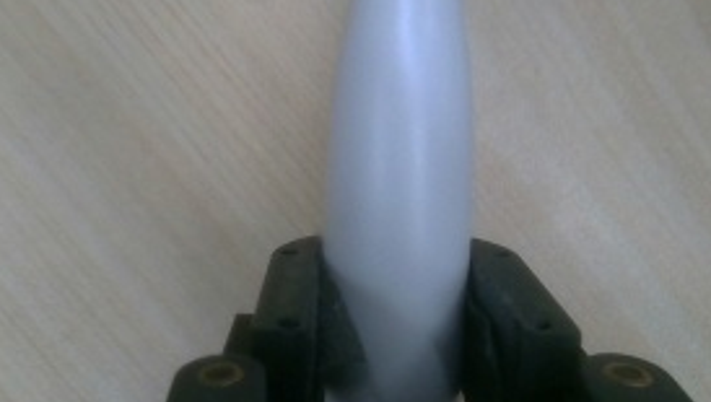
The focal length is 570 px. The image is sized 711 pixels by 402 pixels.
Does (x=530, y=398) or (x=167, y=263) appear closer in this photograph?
(x=530, y=398)

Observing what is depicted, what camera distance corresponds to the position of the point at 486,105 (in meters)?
0.128

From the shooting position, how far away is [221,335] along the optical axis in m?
0.127

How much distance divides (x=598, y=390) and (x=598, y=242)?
0.235 ft

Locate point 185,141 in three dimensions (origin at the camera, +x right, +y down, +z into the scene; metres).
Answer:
(-0.038, -0.013, 0.126)

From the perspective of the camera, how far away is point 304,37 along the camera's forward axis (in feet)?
0.413

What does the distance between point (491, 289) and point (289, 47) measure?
0.071 m

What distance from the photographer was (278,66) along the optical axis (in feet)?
0.413

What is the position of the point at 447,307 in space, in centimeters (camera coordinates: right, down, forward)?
(1.5, 1.7, 8.9)

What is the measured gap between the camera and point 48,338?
126 mm

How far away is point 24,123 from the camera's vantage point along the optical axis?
0.124 meters

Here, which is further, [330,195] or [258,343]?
[330,195]

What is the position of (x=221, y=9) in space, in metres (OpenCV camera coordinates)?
(-0.029, -0.042, 0.125)

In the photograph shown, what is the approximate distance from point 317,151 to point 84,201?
54 millimetres

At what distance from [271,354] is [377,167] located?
0.033 metres

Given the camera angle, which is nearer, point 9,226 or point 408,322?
point 408,322

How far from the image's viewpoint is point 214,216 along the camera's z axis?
12.6 cm

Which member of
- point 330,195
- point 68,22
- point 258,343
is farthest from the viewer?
point 68,22

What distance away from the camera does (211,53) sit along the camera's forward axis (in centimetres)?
12.5

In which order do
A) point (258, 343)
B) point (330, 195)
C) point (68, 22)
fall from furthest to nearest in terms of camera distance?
point (68, 22), point (330, 195), point (258, 343)

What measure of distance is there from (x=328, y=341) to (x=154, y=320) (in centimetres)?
5.8

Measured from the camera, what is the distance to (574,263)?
0.430 ft
